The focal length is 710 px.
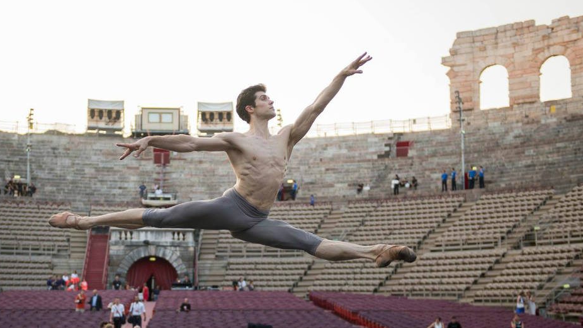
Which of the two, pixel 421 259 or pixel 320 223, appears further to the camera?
pixel 320 223

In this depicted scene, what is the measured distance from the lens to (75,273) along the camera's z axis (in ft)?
125

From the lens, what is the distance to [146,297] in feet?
112

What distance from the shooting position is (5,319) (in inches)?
791

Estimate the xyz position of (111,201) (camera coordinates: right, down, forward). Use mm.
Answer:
(-12967, 2670, 50401)

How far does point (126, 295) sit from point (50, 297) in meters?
3.19

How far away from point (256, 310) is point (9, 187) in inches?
1169

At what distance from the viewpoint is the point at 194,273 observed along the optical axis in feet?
136

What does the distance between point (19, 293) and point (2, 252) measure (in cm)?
1067

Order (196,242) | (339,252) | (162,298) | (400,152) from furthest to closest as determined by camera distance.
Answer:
(400,152) > (196,242) > (162,298) > (339,252)

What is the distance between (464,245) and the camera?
3733 cm

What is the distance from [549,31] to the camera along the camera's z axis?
52.3 metres

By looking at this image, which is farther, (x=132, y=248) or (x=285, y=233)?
(x=132, y=248)

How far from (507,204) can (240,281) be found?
15714mm

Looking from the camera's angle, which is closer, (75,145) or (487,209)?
(487,209)

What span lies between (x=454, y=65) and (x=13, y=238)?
112 ft

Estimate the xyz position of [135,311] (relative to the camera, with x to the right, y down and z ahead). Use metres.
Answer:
(-5.12, 4.87, 23.05)

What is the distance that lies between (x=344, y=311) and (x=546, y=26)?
34591 millimetres

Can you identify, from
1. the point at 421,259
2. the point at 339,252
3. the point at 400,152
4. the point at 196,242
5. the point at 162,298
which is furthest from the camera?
the point at 400,152

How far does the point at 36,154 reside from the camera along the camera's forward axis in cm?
5182

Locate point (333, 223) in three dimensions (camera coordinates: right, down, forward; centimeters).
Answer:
(267, 378, 4504)

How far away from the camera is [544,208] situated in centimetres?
3921

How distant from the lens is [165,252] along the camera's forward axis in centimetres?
4184
